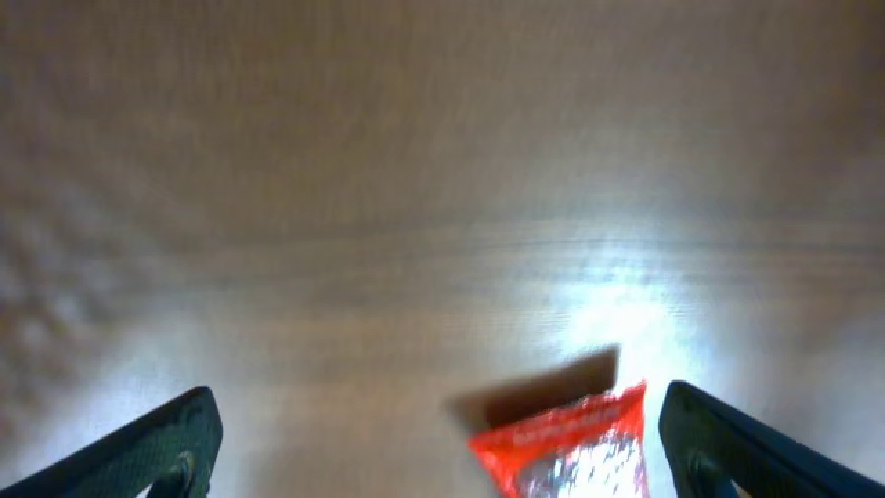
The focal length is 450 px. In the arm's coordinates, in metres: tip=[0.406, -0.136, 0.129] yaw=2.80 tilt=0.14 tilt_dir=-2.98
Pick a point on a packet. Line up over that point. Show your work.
Packet: pixel (567, 454)
Going straight down, the gripper lands at: (410, 213)
Gap right in the picture ≈ 0.089 m
Gap up in the picture ≈ -0.145 m
Picture right, in the arm's axes = (cos(yaw), sin(yaw)) = (cos(2.80), sin(2.80)) = (-0.942, 0.335)
Picture up, in the arm's axes = (-sin(yaw), cos(yaw)) = (-0.335, -0.942)
Move = gap right × picture right + gap up × picture up = 0.089 × (-0.942, 0.335) + (-0.145) × (-0.335, -0.942) = (-0.035, 0.166) m
Goal = tip + move = (0.406, -0.136) + (-0.035, 0.166) = (0.371, 0.030) m
Distance to move = √((-0.035)² + 0.166²) = 0.170 m
Lined up before moving (within 0.02 m)? 0.170 ≥ 0.02, so no
